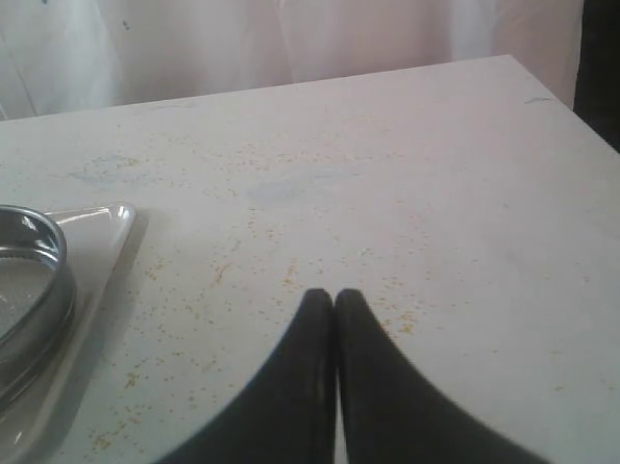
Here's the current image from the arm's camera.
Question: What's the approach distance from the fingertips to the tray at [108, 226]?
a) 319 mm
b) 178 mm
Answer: a)

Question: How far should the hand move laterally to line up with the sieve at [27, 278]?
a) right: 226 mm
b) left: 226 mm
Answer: b)

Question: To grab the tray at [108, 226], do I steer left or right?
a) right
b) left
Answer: b)

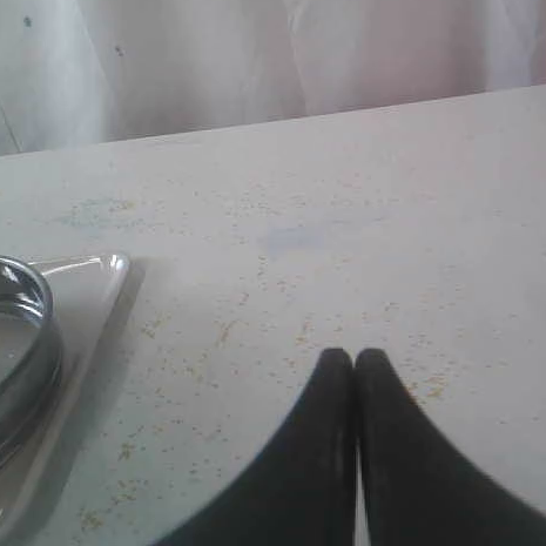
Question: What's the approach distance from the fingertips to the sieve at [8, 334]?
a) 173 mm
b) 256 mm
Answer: b)

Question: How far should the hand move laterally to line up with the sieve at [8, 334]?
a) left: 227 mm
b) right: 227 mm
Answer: a)

